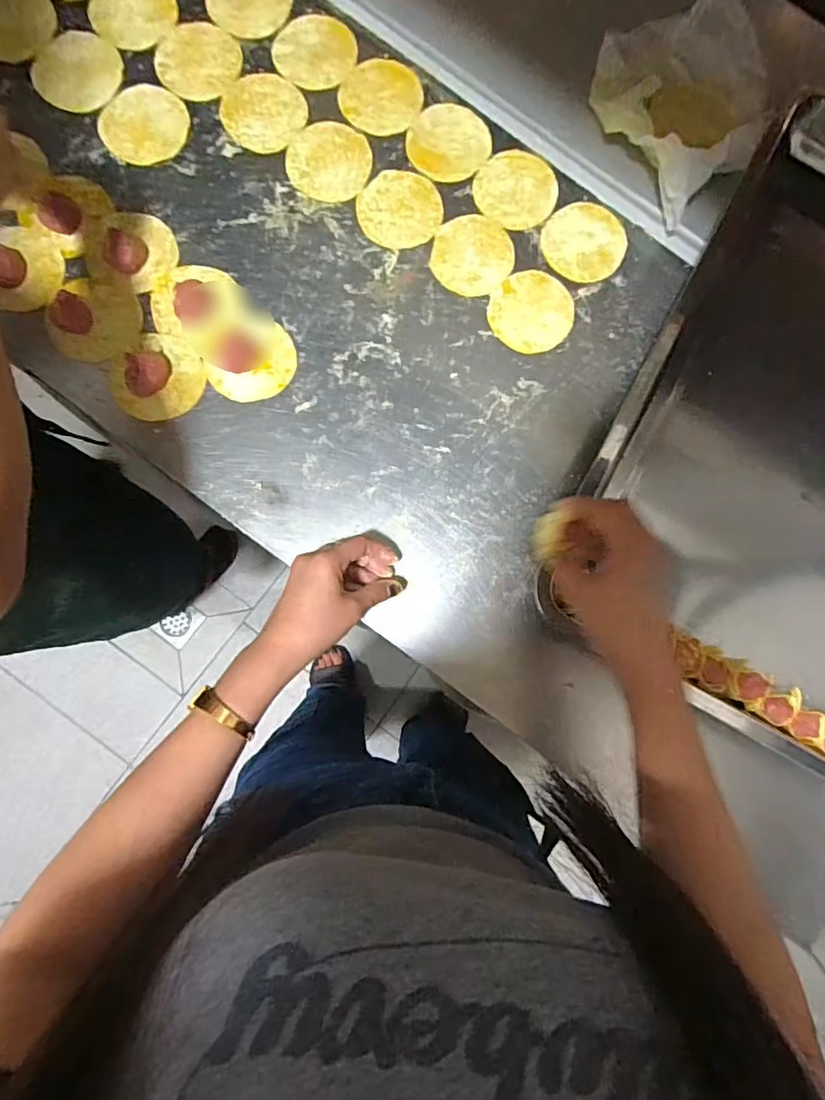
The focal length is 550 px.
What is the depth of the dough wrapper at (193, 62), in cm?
54.7
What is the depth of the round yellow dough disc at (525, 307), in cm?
54.4
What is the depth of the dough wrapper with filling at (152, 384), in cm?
49.9
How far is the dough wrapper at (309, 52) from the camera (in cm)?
55.9
